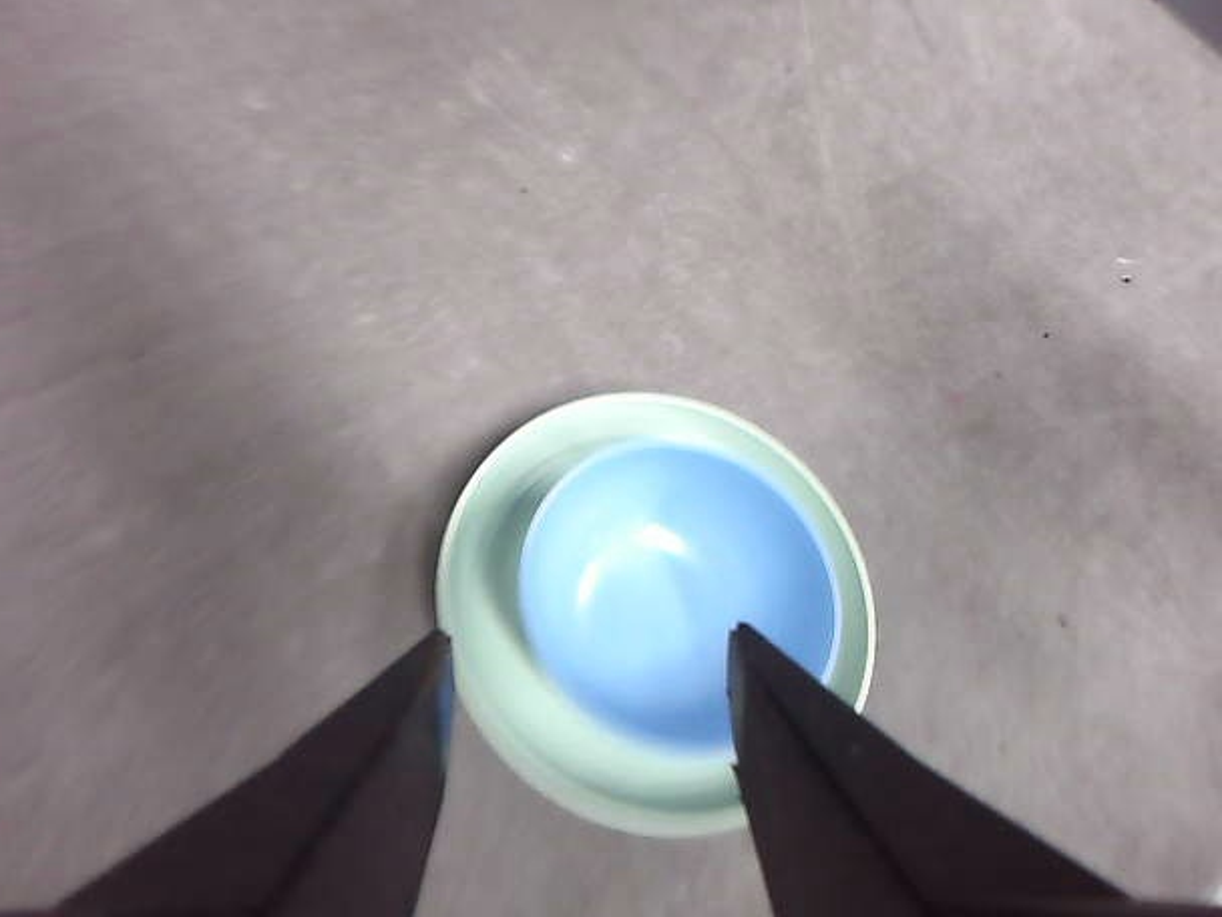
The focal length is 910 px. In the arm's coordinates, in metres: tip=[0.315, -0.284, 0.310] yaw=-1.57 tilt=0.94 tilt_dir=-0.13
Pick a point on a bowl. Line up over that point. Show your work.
Bowl: pixel (670, 586)
Spot straight below the gripper: (470, 897)
Gap right in the image ≈ 0.084 m
Gap up in the image ≈ 0.131 m
Image right, in the arm's axes = (cos(yaw), sin(yaw)) = (cos(-1.57), sin(-1.57)) = (0.001, -1.000)
Image up, in the arm's axes = (-sin(yaw), cos(yaw)) = (1.000, 0.001)
Move = gap right · image right + gap up · image up = 0.084 · (0.001, -1.000) + 0.131 · (1.000, 0.001) = (0.131, -0.084) m
New position = tip + move = (0.315, -0.284) + (0.131, -0.084) = (0.446, -0.368) m
Distance to move = √(0.131² + (-0.084)²) = 0.156 m
Already lined up (within 0.02 m)? 0.156 ≥ 0.02, so no
